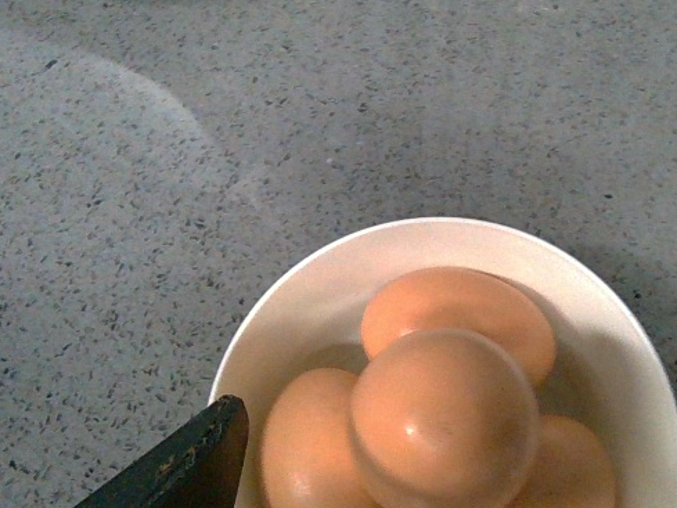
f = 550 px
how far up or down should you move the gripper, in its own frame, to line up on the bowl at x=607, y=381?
2.8 centimeters down.
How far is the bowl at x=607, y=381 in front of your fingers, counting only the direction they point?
4.3 centimeters.
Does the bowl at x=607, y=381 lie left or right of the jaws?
Right.
